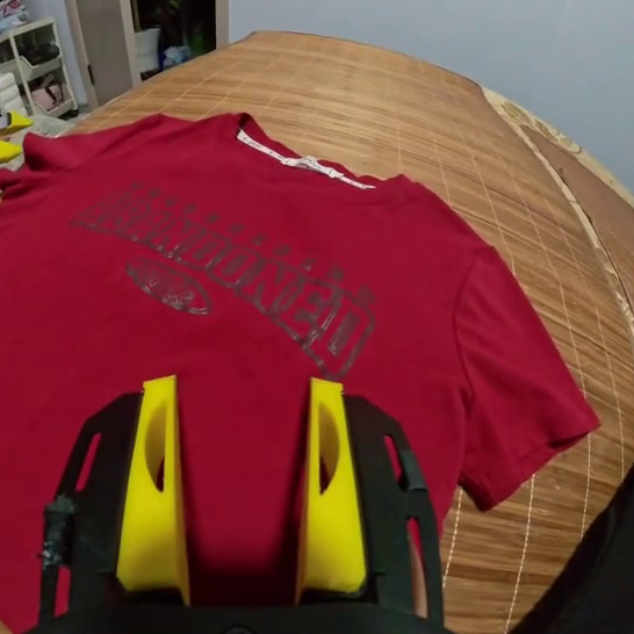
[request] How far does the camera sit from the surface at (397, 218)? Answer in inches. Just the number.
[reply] 10.1
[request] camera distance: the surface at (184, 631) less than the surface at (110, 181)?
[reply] yes
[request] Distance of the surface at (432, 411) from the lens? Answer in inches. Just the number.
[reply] 6.4
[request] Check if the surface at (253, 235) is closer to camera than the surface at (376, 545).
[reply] no
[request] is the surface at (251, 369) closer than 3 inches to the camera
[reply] no
